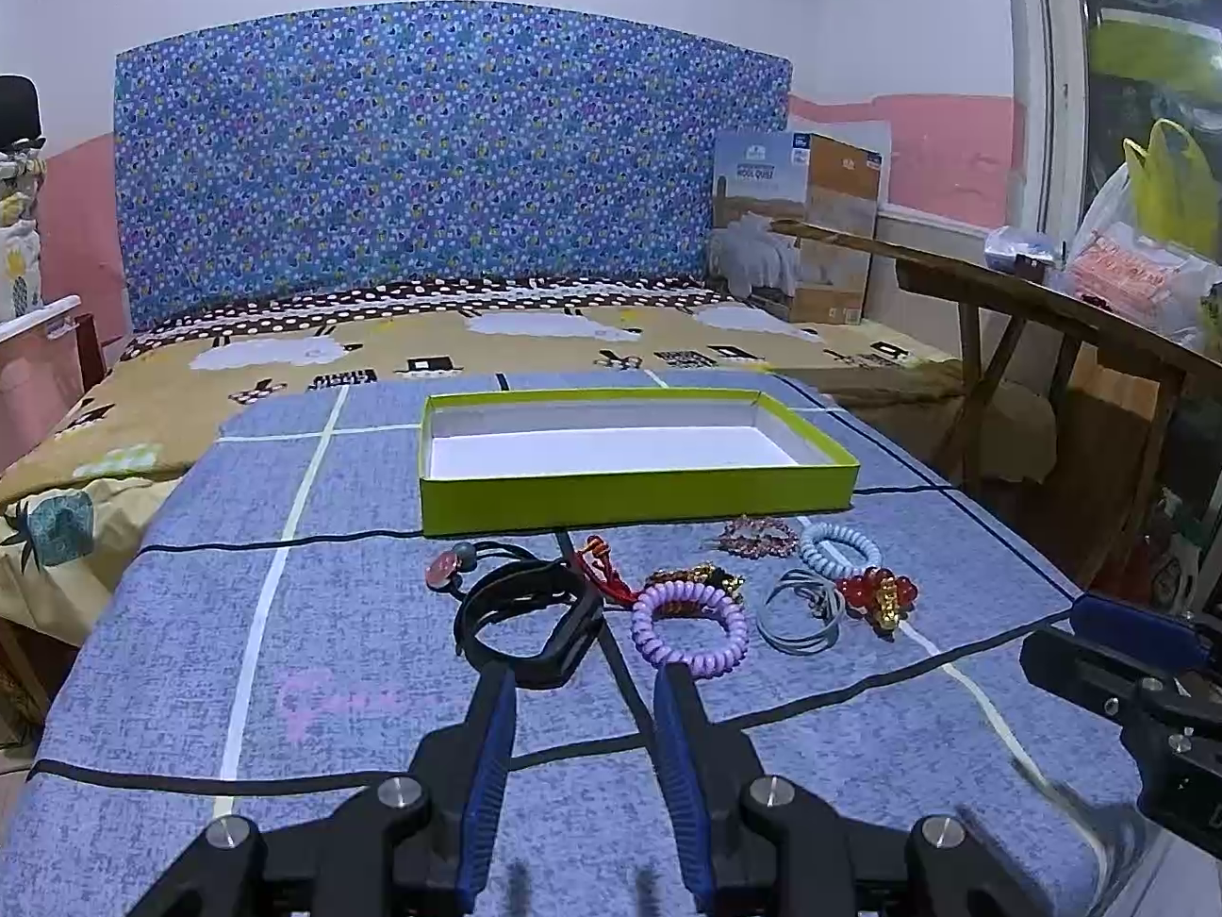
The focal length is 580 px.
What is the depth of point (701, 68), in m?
1.290
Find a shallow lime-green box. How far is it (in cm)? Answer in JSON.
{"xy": [535, 458], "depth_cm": 40.8}
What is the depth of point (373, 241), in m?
1.306
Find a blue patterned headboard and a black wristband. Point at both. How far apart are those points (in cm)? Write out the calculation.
Blue patterned headboard: at (409, 140), depth ≈ 119.1 cm
Black wristband: at (524, 587), depth ≈ 26.5 cm
Offset across the image ≈ 110.4 cm
Depth offset = 119.1 - 26.5 = 92.6 cm
Distance = √(offset across the image² + depth offset²) = √(110.4² + 92.6²) = 144.1 cm
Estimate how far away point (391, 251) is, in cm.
133.6
